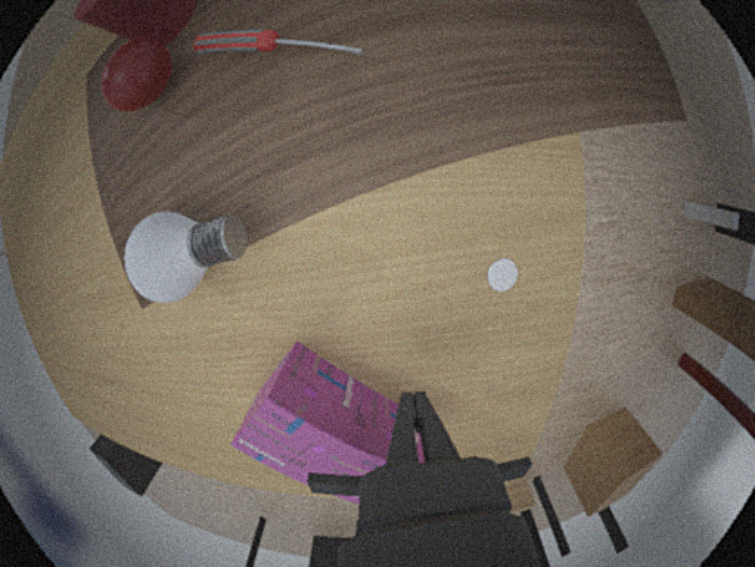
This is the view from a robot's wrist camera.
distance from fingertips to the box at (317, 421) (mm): 59
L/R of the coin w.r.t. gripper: right
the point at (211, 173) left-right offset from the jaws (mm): left by 132
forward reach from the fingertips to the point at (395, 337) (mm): 37
